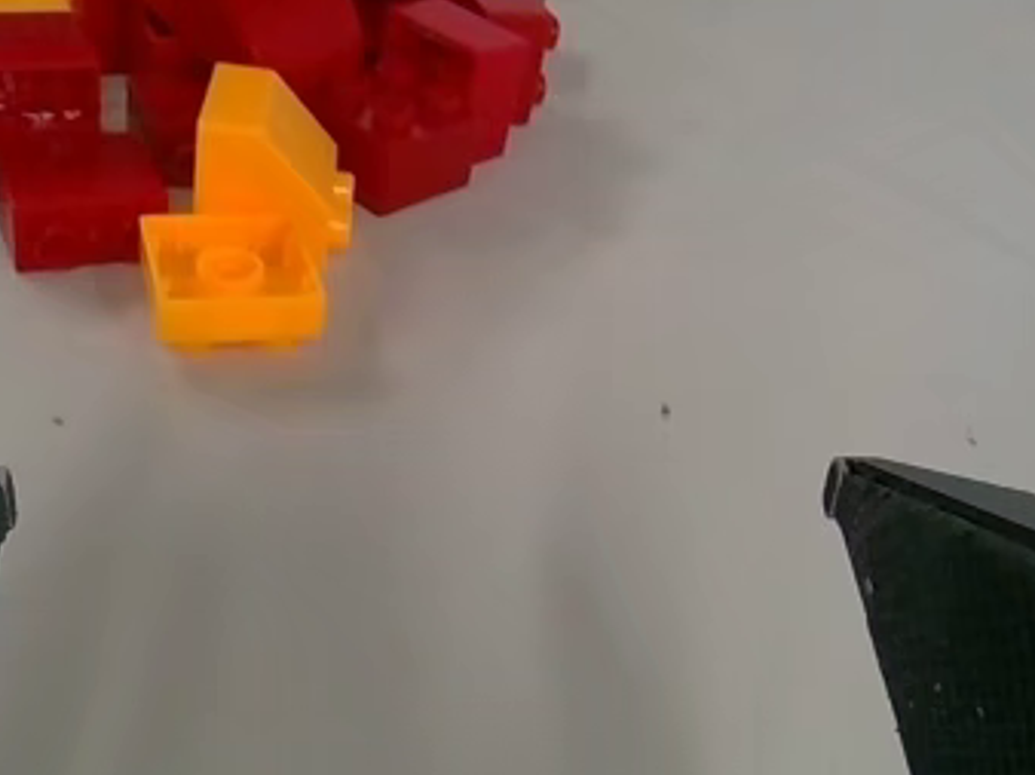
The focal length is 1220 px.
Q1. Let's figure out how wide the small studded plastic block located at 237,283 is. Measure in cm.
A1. roughly 3.2 centimeters

